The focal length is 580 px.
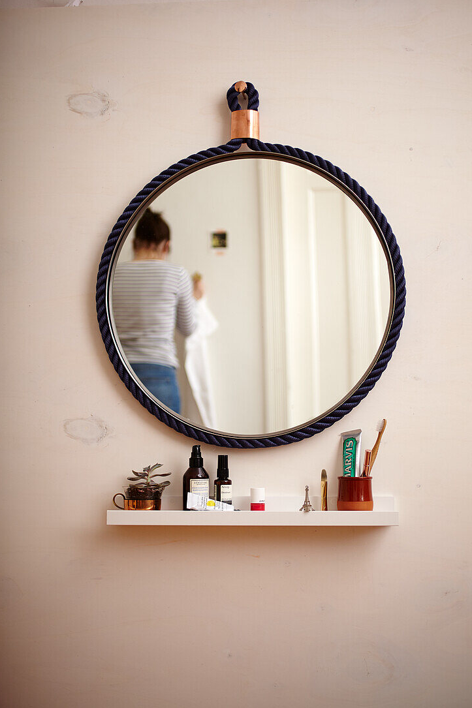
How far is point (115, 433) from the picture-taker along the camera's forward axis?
1212 mm

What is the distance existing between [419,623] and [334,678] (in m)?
0.20

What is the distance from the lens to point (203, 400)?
3.88ft

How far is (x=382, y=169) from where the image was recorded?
1227 millimetres

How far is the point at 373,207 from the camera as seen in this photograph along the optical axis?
119 centimetres

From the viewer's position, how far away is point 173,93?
4.16 feet

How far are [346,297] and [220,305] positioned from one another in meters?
0.26

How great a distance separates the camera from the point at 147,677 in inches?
45.8

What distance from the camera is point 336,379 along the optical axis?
3.84 ft

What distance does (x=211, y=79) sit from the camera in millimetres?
1263

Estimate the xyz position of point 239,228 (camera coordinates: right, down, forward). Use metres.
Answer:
(0.01, -0.26, 1.21)

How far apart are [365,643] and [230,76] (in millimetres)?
1218

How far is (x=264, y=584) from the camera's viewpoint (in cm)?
116

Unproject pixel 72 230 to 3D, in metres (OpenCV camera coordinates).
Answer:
(-0.36, -0.27, 1.26)

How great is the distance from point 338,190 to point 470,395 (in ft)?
1.66

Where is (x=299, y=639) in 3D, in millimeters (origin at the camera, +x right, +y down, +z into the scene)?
(128, 570, 1150)

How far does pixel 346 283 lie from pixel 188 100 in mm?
535

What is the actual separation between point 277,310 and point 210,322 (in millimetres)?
141
